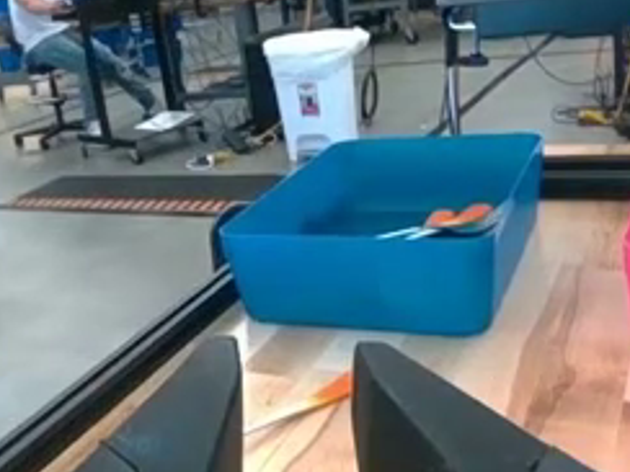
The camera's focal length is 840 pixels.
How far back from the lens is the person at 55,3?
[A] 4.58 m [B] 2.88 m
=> [A] 4.58 m
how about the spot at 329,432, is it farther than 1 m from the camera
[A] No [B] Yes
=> [A] No
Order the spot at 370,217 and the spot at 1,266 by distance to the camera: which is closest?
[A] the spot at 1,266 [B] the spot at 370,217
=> [B] the spot at 370,217
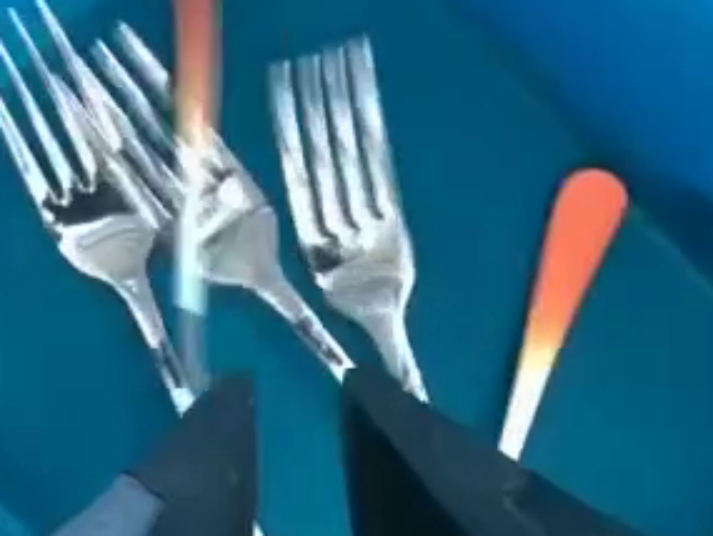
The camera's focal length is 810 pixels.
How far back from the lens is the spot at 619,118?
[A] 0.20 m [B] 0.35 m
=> [A] 0.20 m
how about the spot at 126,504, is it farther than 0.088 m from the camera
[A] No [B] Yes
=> [A] No
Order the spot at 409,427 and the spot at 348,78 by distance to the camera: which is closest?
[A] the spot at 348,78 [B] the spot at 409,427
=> [B] the spot at 409,427
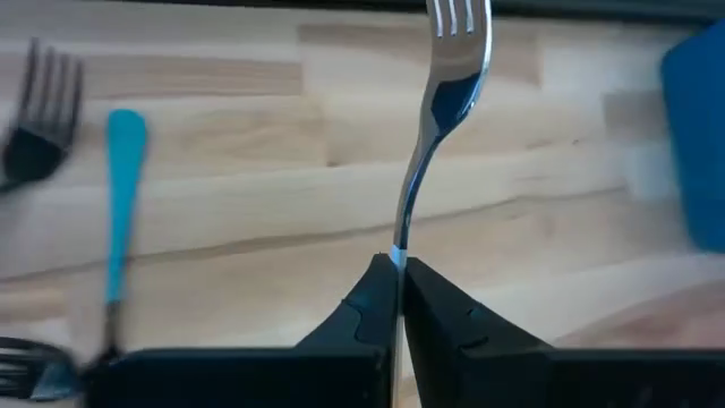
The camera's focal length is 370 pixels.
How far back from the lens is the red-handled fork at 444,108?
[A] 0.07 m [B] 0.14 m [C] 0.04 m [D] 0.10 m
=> [D] 0.10 m
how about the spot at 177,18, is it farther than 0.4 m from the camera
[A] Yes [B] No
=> [B] No
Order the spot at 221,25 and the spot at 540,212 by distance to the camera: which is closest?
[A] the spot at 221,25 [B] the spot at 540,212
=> [A] the spot at 221,25
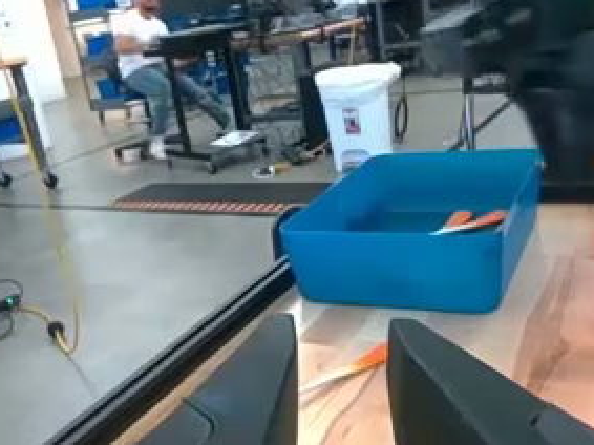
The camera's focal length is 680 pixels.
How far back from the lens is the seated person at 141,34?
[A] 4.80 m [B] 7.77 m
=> [A] 4.80 m
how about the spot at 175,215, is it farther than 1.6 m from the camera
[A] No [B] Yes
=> [B] Yes
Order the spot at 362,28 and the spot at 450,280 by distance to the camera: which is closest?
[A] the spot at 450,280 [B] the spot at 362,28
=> [A] the spot at 450,280
